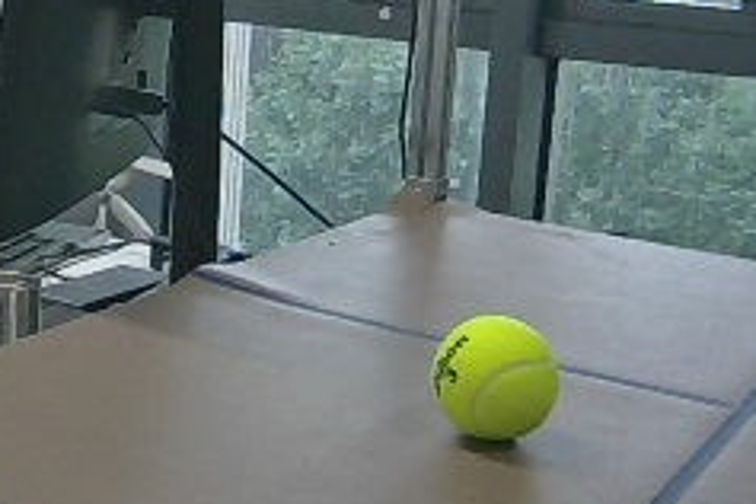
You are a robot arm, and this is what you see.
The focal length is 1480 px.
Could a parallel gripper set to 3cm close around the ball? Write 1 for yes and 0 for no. 0
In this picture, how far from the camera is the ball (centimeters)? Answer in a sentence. That's 78.8cm.
